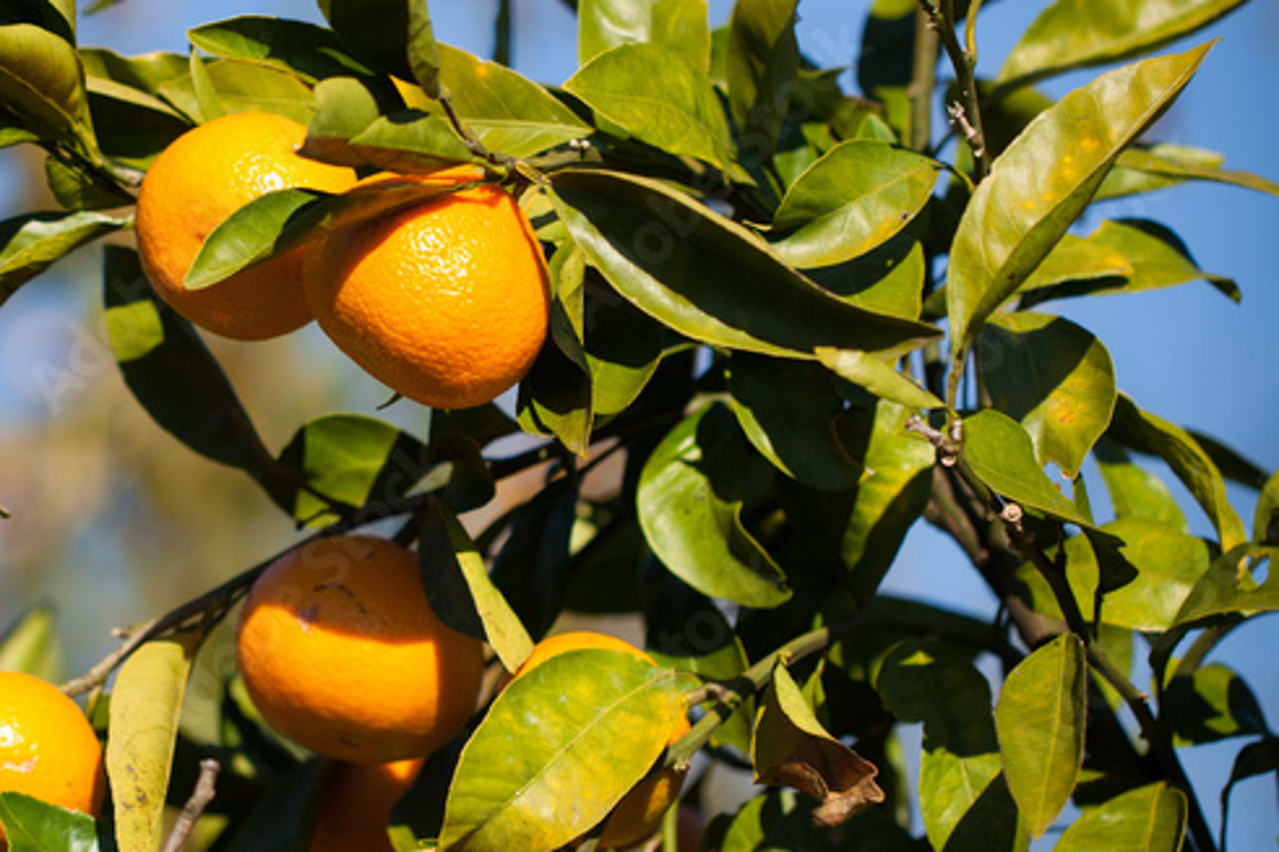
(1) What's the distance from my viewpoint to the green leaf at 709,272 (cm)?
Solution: 53.1 centimetres
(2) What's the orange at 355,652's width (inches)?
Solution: 2.2 inches
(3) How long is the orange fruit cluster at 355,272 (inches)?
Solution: 4.0 inches
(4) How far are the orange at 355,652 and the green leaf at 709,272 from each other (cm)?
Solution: 13.8 centimetres
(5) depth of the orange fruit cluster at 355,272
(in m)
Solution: 0.520 metres
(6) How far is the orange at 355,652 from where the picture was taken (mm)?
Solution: 571 millimetres
